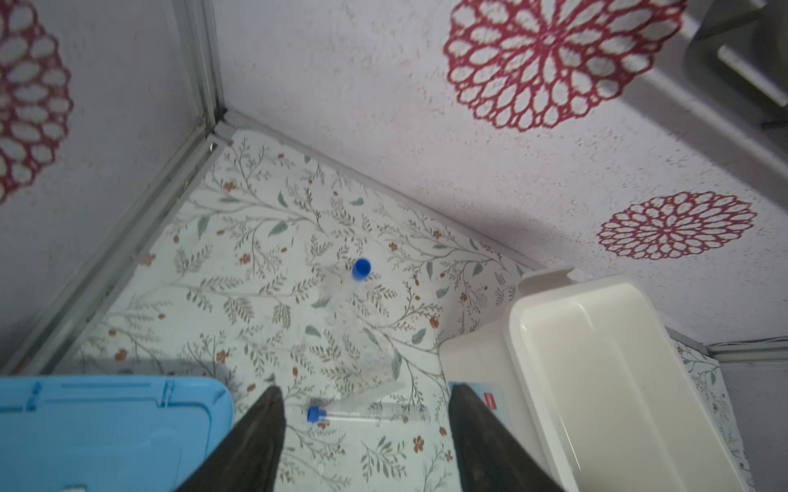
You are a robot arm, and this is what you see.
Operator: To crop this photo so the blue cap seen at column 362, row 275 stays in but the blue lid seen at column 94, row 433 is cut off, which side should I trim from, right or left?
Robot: left
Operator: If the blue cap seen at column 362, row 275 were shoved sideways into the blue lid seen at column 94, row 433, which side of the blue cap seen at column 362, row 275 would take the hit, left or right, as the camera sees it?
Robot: left
